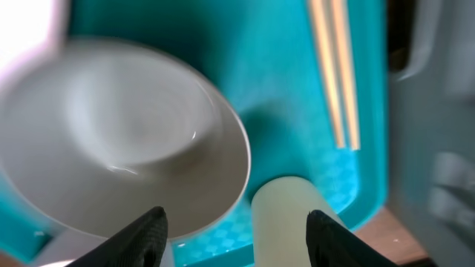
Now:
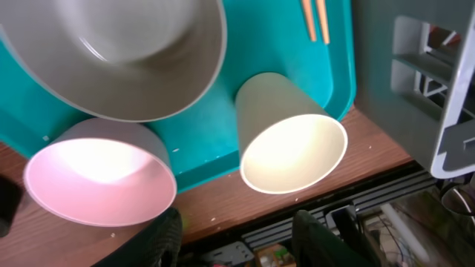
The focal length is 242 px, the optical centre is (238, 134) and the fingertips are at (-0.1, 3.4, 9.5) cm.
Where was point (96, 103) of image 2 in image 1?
[96, 220]
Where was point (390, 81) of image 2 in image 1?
[429, 204]
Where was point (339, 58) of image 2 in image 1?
[367, 163]
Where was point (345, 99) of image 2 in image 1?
[372, 202]
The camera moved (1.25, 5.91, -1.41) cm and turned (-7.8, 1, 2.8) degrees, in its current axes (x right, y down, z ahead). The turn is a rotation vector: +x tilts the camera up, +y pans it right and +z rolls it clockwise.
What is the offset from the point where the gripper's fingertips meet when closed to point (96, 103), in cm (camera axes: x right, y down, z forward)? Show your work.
Match in image 1: (96, 220)
Lens distortion: small
Without the rotation = (96, 220) rotated by (7.8, -1, -2.8) degrees = (100, 192)
Shift in y = 192 − 103 = 89 px
Pixels from centre = 192 − 134 = 58 px
Depth = (focal length × move down − pixels from centre × move ahead) ÷ shift = (242 × 5.91 − 58 × (-1.41)) ÷ 89 = (1430.22 − (-81.78)) ÷ 89 = 1512 ÷ 89 = 17.0 cm
Right of the camera = (x − centre x) × depth ÷ focal length = (96 − 238) × 17.0 ÷ 242 = -10.0 cm
Down from the camera = (y − centre y) × depth ÷ focal length = (103 − 134) × 17.0 ÷ 242 = -2.2 cm
Offset = (right, down, depth) − fingertips = (-10.0, -2.2, 17.0) − (-0.1, 3.4, 9.5) = (-9.9, -5.6, 7.5) cm
Is that point where the fingertips would close? no
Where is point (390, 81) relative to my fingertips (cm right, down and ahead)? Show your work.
Match in image 1: (429, 204)
Lens distortion: small
Without the rotation = (429, 204) rotated by (7.8, -1, -2.8) degrees = (420, 160)
Shift in y = 160 − 81 = 79 px
Pixels from centre = 160 − 134 = 26 px
Depth = (focal length × move down − pixels from centre × move ahead) ÷ shift = (242 × 5.91 − 26 × (-1.41)) ÷ 79 = (1430.22 − (-36.66)) ÷ 79 = 1466.88 ÷ 79 = 18.6 cm
Right of the camera ≈ 11.9 cm
Down from the camera ≈ -4.1 cm
Offset = (right, down, depth) − fingertips = (11.9, -4.1, 18.6) − (-0.1, 3.4, 9.5) = (12.0, -7.5, 9.1) cm
Is that point where the fingertips would close? no
